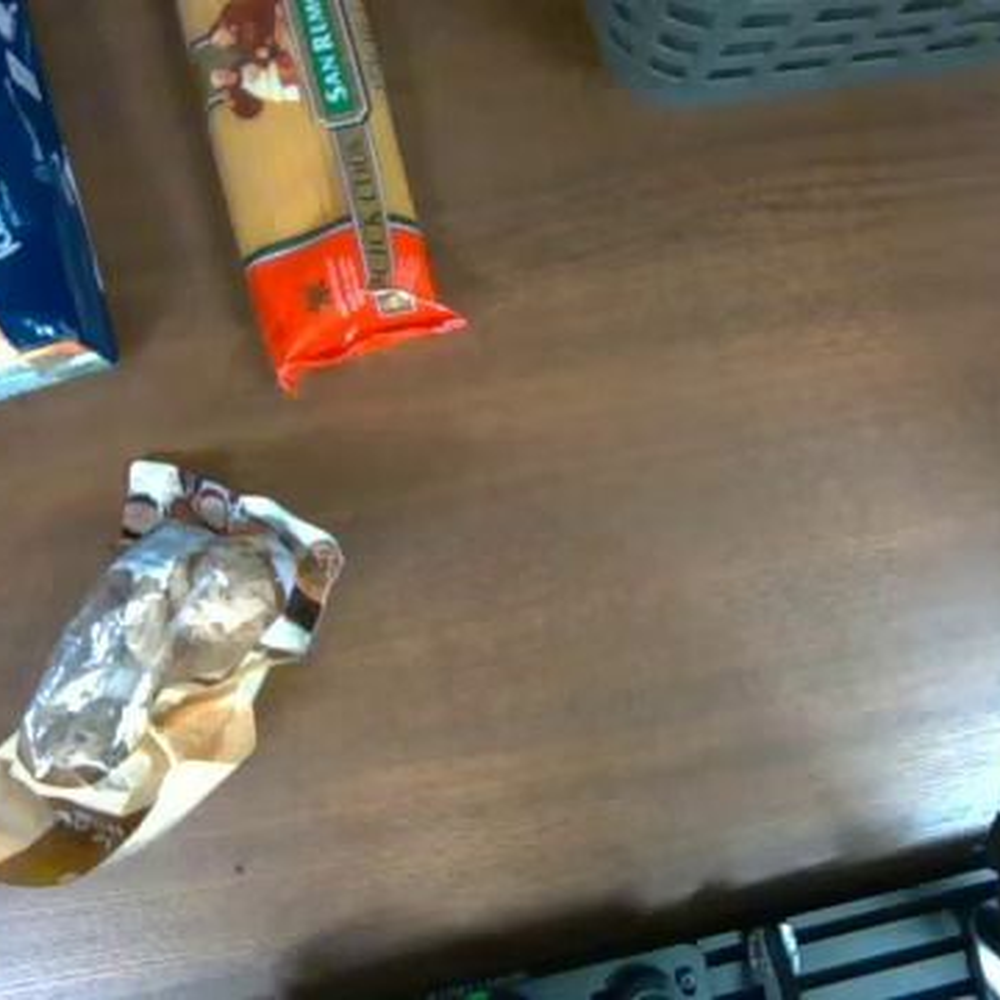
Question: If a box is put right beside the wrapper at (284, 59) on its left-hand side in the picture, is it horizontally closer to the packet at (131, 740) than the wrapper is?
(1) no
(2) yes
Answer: 2

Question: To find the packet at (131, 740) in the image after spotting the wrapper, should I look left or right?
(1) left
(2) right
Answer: 1

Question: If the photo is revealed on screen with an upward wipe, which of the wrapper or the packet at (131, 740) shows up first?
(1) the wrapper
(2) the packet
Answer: 2

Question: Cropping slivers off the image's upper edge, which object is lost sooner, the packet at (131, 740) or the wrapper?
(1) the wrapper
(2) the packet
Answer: 1

